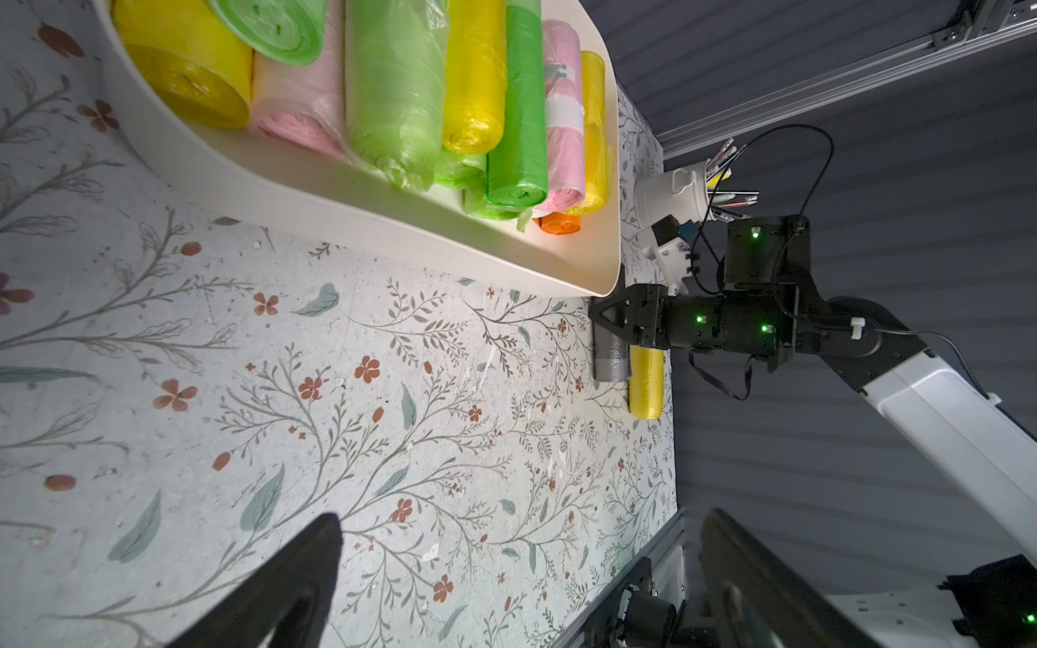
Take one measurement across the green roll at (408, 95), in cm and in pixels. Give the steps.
True span ≈ 4.7 cm
Opposite edges: (346, 95), (444, 95)
Span in pixels = 444 - 346 = 98 px
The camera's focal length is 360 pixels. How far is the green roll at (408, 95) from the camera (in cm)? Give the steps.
Depth = focal length * true span / span in pixels = 360 * 4.7 / 98 = 17.3 cm
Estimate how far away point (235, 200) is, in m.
0.151
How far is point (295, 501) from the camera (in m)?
0.201
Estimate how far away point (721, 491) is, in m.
0.700
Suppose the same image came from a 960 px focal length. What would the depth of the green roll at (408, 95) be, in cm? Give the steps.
Depth = focal length * true span / span in pixels = 960 * 4.7 / 98 = 46.0 cm
